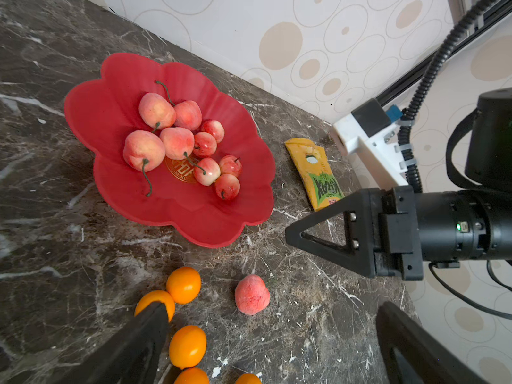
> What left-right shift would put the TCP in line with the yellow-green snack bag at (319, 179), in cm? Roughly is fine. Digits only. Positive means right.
12
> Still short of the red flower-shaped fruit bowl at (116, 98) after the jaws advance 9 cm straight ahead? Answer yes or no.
yes
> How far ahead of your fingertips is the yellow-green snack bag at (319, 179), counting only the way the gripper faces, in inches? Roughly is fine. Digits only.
16
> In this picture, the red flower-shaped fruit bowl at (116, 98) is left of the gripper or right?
left
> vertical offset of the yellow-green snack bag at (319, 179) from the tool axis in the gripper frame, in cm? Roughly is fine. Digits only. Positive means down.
12
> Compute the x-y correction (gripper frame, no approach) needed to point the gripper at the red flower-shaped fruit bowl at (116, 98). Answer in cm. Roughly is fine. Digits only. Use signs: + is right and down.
(-17, -7)
